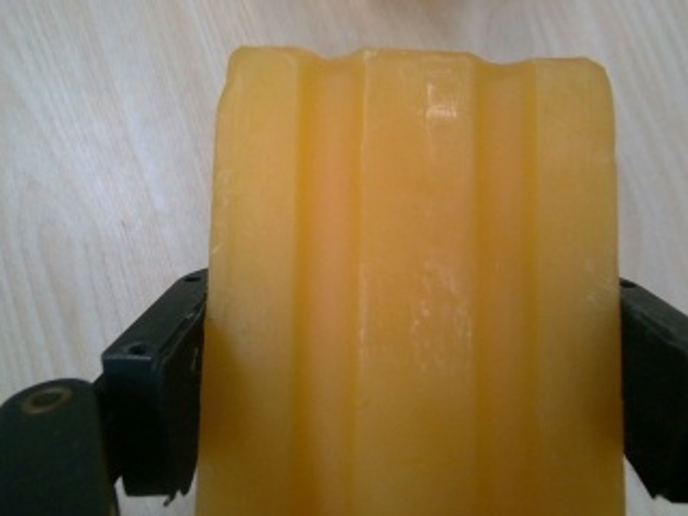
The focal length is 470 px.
depth reading for the spot at (620, 89) ... 173 millimeters.
the spot at (192, 334) depth estimate ... 74 millimeters.
sensor-to-spot at (39, 207) distance ... 160 millimeters.
distance between the spot at (39, 207) and the spot at (342, 407) ... 141 millimeters.
distance camera to the spot at (302, 364) ... 75 millimeters.
